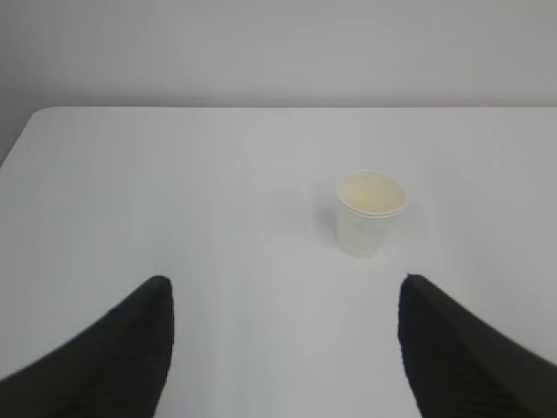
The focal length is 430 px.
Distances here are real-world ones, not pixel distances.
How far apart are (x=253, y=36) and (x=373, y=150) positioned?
0.251 metres

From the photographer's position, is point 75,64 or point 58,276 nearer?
point 58,276

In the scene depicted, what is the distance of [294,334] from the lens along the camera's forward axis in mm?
432

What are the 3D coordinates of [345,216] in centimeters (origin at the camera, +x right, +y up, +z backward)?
(7.3, -2.3, -46.4)

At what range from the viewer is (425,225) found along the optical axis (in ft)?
1.766

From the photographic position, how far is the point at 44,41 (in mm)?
660

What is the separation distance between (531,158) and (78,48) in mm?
701

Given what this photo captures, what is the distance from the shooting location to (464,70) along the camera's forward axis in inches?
27.43

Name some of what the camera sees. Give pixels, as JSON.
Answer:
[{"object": "paper cup", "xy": [370, 212]}]

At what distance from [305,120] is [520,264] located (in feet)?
1.179

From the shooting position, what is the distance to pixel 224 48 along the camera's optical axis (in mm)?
667

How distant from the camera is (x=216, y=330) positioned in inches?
17.04

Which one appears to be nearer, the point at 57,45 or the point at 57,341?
the point at 57,341

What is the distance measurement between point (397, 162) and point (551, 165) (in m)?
0.221

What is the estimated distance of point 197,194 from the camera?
0.564 m

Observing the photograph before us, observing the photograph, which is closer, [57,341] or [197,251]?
[57,341]

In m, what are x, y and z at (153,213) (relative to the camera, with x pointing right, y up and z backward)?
(-0.157, -0.024, -0.538)

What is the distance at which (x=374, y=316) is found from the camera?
449 millimetres
